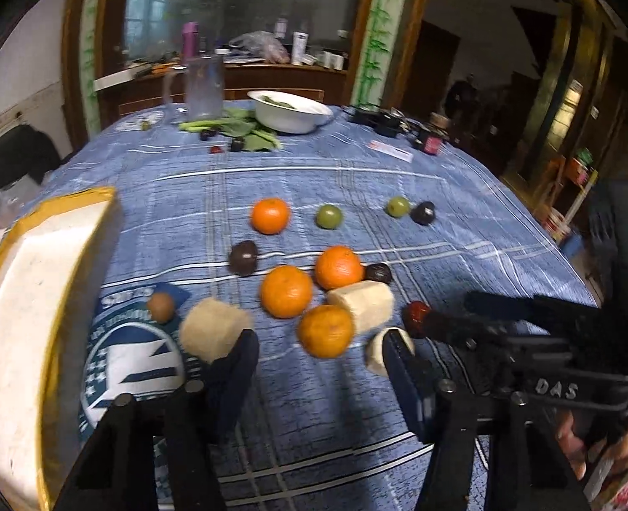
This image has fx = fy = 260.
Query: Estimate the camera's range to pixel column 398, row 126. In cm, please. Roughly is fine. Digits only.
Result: 51
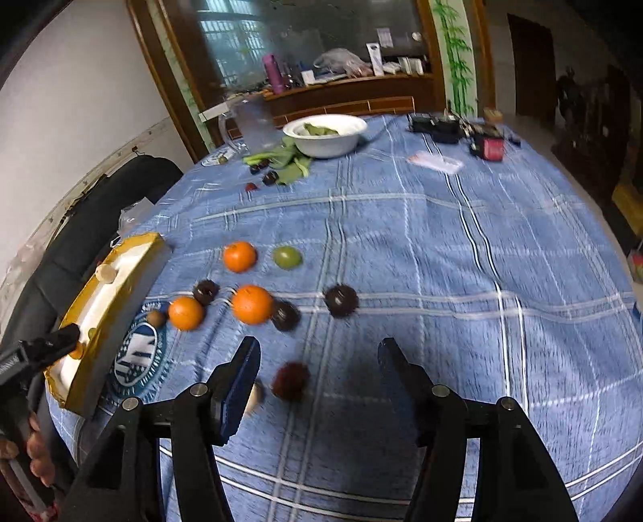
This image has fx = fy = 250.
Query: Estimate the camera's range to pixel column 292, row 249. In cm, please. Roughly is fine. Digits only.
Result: 25
